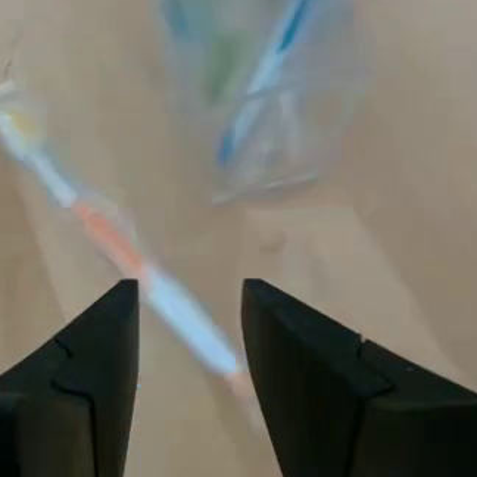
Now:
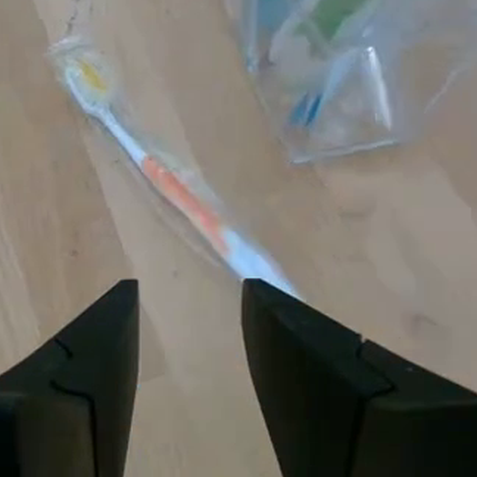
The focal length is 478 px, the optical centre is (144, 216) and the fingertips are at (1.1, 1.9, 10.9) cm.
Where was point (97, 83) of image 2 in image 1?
[29, 127]
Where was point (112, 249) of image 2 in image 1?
[43, 288]
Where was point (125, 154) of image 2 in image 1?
[56, 197]
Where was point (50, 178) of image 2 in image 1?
out of view
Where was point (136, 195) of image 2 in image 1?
[65, 235]
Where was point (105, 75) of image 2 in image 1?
[36, 119]
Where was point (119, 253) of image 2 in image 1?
[50, 291]
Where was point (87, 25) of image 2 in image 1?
[21, 70]
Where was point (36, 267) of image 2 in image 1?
out of view
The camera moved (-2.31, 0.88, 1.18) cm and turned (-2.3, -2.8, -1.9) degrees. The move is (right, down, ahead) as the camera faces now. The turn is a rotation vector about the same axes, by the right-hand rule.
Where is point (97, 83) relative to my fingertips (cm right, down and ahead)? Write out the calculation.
Match in image 1: (29, 127)
Lens distortion: small
Without the rotation = (29, 127) rotated by (2.3, 2.8, 1.9) degrees = (56, 105)
Parallax in x = 56 - 97 = -41 px
Pixels from centre = 56 - 144 = -88 px
Depth = (focal length * move right - pixels from centre * move ahead) / parallax = (478 * (-2.31) - (-88) * 1.18) / (-41) = (-1104.18 - (-103.84)) / (-41) = -1000.34 / (-41) = 24.4 cm
Right of the camera = (x - centre x) * depth / focal length = (97 - 144) * 24.4 / 478 = -2.4 cm
Down from the camera = (y - centre y) * depth / focal length = (83 - 216) * 24.4 / 478 = -6.8 cm
Offset = (right, down, depth) - fingertips = (-2.4, -6.8, 24.4) - (1.1, 1.9, 10.9) = (-3.5, -8.7, 13.5) cm
If I closed now, would that point be between the fingertips? no
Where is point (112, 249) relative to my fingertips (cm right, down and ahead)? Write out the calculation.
Match in image 1: (43, 288)
Lens distortion: small
Without the rotation = (43, 288) rotated by (2.3, 2.8, 1.9) degrees = (66, 265)
Parallax in x = 66 - 112 = -46 px
Pixels from centre = 66 - 144 = -78 px
Depth = (focal length * move right - pixels from centre * move ahead) / parallax = (478 * (-2.31) - (-78) * 1.18) / (-46) = (-1104.18 - (-92.04)) / (-46) = -1012.14 / (-46) = 22.0 cm
Right of the camera = (x - centre x) * depth / focal length = (112 - 144) * 22.0 / 478 = -1.5 cm
Down from the camera = (y - centre y) * depth / focal length = (249 - 216) * 22.0 / 478 = 1.5 cm
Offset = (right, down, depth) - fingertips = (-1.5, 1.5, 22.0) - (1.1, 1.9, 10.9) = (-2.6, -0.4, 11.1) cm
If I closed now, would that point be between the fingertips? no
